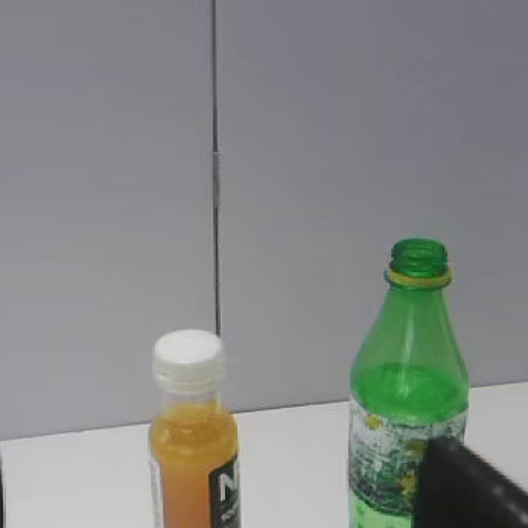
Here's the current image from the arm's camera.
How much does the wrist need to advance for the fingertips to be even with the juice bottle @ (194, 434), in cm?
22.9 centimeters

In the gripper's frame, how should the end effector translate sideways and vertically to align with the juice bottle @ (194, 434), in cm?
left by 0.3 centimeters and down by 12.7 centimeters

